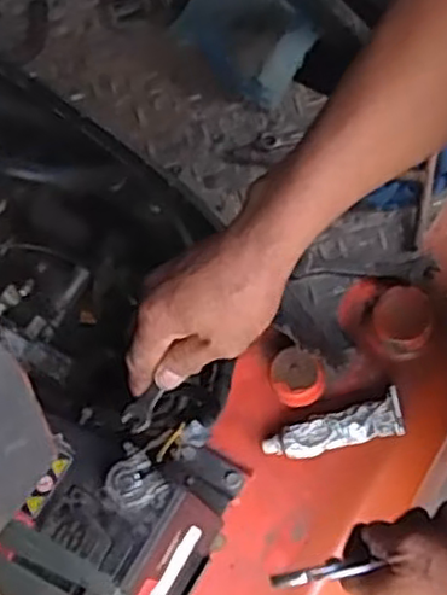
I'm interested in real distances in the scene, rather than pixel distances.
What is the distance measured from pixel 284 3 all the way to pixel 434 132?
40.8 centimetres

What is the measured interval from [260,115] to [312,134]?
0.40 meters

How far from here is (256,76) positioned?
0.81m

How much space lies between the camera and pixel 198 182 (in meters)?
0.86

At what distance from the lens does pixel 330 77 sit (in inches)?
34.91

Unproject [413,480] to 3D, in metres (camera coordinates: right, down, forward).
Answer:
(0.177, 0.171, 0.745)

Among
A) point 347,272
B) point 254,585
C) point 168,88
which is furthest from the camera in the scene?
point 168,88

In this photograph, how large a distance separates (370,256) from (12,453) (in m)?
0.39

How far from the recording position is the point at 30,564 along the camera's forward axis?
537mm

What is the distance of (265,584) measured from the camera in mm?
724

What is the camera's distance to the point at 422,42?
42.6 cm

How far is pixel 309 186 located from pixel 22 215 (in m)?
0.42

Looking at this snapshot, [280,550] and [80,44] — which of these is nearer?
[280,550]

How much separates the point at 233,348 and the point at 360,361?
28.1cm

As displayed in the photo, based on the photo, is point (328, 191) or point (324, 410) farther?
point (324, 410)

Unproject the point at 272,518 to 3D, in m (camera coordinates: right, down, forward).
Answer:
(0.044, 0.202, 0.735)

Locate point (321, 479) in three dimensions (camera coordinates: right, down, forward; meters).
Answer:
(0.090, 0.167, 0.740)

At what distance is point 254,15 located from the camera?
2.659 ft

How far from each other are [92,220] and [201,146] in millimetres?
135

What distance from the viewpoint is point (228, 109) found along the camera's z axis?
87.1 centimetres

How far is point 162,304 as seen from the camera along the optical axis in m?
0.52

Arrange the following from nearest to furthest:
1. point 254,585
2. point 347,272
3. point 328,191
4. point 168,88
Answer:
point 328,191, point 254,585, point 347,272, point 168,88

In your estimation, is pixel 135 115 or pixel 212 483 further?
pixel 135 115
